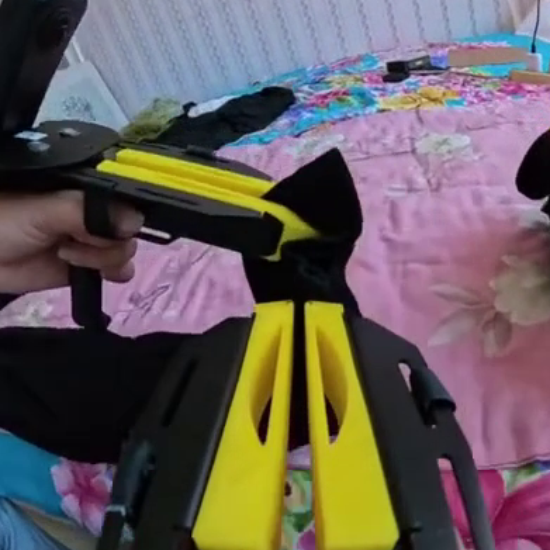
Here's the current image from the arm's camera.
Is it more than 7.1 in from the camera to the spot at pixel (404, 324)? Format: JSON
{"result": true}

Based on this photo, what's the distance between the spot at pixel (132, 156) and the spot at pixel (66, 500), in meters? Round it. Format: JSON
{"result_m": 0.42}

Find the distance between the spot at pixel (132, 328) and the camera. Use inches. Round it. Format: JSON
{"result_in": 19}

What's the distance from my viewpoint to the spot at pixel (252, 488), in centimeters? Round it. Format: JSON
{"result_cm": 6}

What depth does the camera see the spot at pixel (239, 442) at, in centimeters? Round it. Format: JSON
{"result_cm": 7}

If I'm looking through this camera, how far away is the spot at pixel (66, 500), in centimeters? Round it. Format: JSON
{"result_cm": 38}

